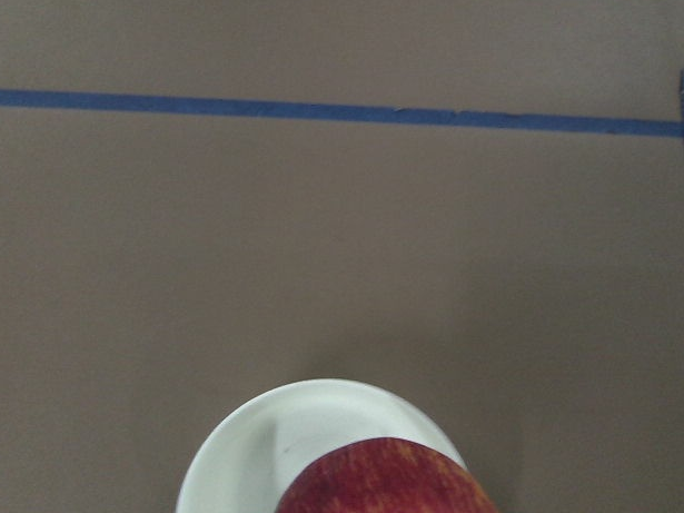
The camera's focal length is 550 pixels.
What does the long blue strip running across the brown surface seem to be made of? It seems to be made of adhesive tape.
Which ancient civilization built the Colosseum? The ancient Romans built the Colosseum.
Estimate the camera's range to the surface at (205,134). 29.2 cm
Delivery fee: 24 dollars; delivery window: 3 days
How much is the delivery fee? 24 dollars
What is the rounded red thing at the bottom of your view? An apple
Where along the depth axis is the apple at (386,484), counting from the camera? 16.7 cm
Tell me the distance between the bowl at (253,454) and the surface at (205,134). 16.2 cm
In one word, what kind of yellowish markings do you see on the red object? Streaks
